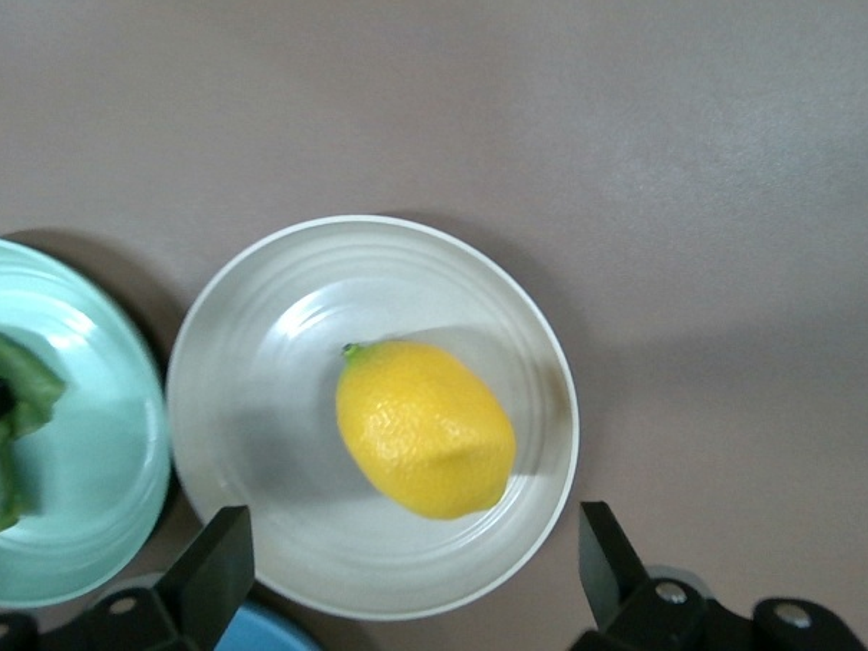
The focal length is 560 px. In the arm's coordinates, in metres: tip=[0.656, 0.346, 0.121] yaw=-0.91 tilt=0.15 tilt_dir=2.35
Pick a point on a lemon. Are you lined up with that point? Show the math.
Lemon: at (426, 429)
Spot straight below the gripper: (442, 449)
Error right in the image ≈ -0.007 m
Error up in the image ≈ 0.008 m
Image right, in the arm's axes = (cos(yaw), sin(yaw)) = (cos(-0.91), sin(-0.91)) = (0.614, -0.790)
Image up, in the arm's axes = (-sin(yaw), cos(yaw)) = (0.790, 0.614)
Move = error right × image right + error up × image up = -0.007 × (0.614, -0.790) + 0.008 × (0.790, 0.614) = (0.002, 0.010) m
Target = tip + move = (0.656, 0.346) + (0.002, 0.010) = (0.658, 0.356) m
Distance to move = √(0.002² + 0.010²) = 0.010 m
Lined up (within 0.02 m)? 0.010 < 0.02, so yes
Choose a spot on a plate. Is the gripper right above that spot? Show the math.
Plate: at (333, 281)
Spot straight below the gripper: (442, 449)
Error right in the image ≈ -0.062 m
Error up in the image ≈ 0.059 m
Image right, in the arm's axes = (cos(yaw), sin(yaw)) = (cos(-0.91), sin(-0.91)) = (0.614, -0.790)
Image up, in the arm's axes = (-sin(yaw), cos(yaw)) = (0.790, 0.614)
Move = error right × image right + error up × image up = -0.062 × (0.614, -0.790) + 0.059 × (0.790, 0.614) = (0.009, 0.085) m
Target = tip + move = (0.656, 0.346) + (0.009, 0.085) = (0.665, 0.431) m
Distance to move = √(0.009² + 0.085²) = 0.085 m
Lined up (within 0.02 m)? 0.085 ≥ 0.02, so no
